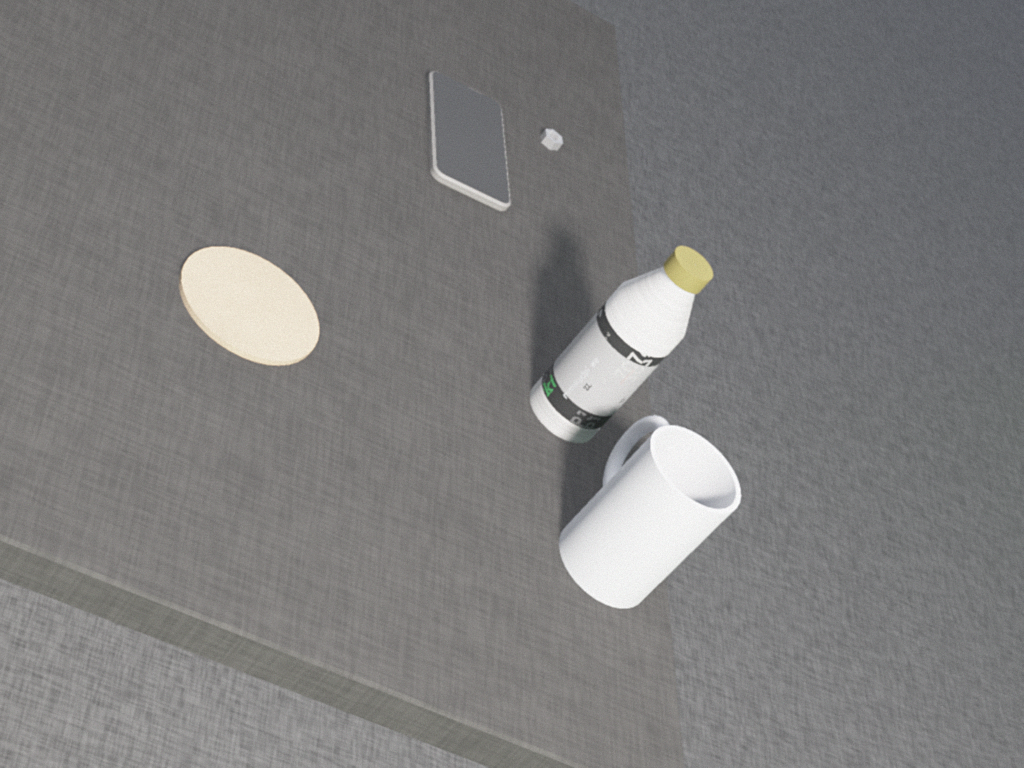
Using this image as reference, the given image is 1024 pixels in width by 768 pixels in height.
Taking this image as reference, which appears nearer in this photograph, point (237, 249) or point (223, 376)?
point (223, 376)

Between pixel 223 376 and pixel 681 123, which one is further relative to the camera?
pixel 681 123

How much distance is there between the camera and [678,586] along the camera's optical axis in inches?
91.24

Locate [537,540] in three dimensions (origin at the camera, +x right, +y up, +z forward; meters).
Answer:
(0.016, -0.099, 1.111)

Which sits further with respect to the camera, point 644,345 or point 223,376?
point 644,345

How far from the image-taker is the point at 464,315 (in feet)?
4.043

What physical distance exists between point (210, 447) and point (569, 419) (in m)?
0.283

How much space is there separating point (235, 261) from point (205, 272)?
0.098ft

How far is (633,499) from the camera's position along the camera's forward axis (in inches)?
42.06

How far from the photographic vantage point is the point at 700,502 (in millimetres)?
1114

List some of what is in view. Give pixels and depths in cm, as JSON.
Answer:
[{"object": "bottle", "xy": [619, 347], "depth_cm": 115.1}, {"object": "mug", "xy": [648, 512], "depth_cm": 106.3}]

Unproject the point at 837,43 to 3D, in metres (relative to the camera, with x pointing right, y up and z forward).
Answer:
(0.749, 0.783, 4.050)

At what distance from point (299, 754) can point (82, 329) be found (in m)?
0.866

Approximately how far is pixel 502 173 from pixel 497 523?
375 millimetres

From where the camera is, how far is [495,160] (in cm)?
138.5

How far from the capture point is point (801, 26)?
3.991 meters

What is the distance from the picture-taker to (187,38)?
49.95 inches

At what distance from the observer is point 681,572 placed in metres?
2.342
